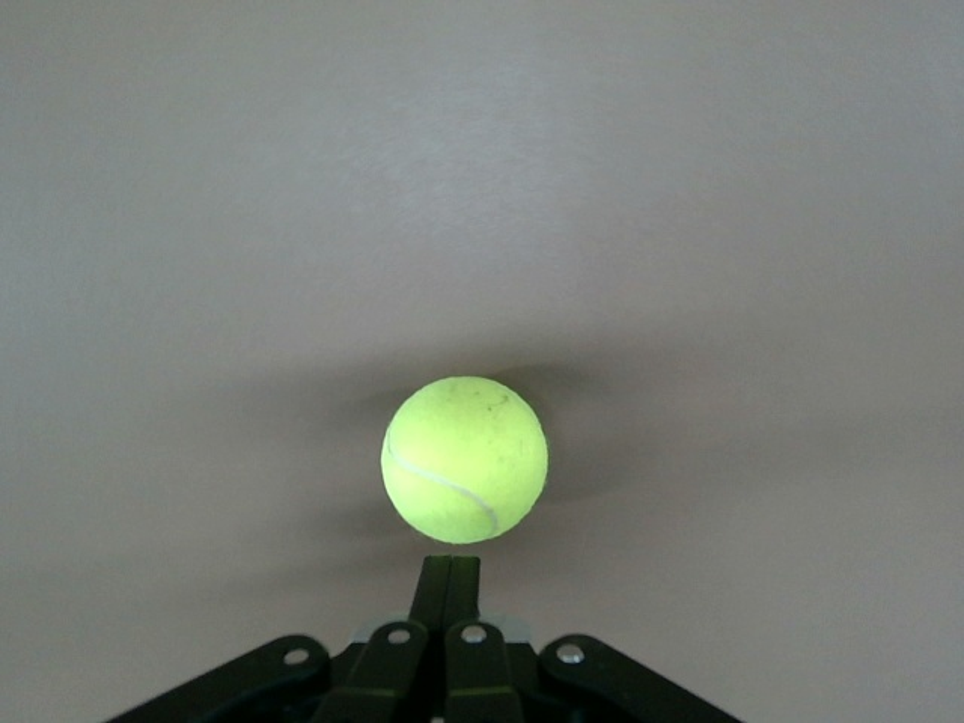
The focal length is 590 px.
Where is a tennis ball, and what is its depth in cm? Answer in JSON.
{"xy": [463, 460], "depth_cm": 17.7}
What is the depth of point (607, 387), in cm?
24.0
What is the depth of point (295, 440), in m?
0.241
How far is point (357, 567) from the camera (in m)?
0.254
